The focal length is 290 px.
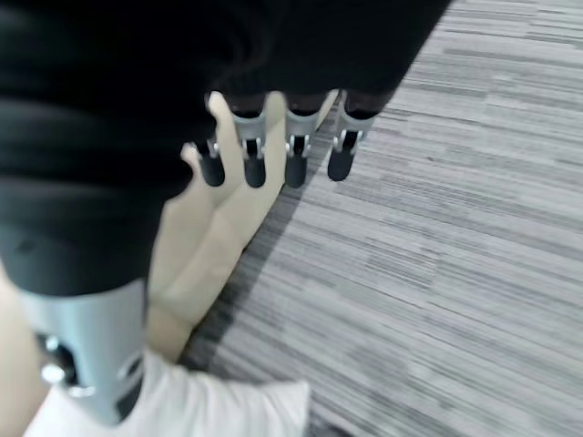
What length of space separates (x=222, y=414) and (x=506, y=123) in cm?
93.0

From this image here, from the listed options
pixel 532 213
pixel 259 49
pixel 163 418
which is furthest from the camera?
pixel 532 213

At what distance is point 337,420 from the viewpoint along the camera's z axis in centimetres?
51.9

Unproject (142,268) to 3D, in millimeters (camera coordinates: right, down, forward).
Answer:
(-29, 8, 61)

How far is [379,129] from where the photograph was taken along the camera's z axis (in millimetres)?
844

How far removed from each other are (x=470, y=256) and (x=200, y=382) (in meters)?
0.577

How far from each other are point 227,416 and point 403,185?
25.02 inches

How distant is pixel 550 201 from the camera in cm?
62.8

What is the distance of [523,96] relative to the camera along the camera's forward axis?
782 millimetres

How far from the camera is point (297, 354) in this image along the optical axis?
58.9cm

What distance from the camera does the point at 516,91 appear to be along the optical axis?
79.5 cm

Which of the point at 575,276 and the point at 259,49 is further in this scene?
the point at 575,276

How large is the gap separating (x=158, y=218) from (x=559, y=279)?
0.754 m

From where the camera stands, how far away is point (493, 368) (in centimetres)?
50.6

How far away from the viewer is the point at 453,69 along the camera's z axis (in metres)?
0.892

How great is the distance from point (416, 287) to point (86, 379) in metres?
0.643

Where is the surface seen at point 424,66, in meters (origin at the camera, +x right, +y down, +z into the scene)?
(0.470, -0.532, 0.927)

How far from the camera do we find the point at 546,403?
1.523ft

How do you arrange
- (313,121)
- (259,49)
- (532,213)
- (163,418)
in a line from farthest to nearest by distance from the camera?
(532,213) → (163,418) → (313,121) → (259,49)

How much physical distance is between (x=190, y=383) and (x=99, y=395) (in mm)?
373

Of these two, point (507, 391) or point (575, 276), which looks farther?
point (575, 276)

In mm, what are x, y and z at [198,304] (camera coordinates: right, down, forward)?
(-154, 139, 556)

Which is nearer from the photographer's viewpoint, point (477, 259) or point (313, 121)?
point (313, 121)
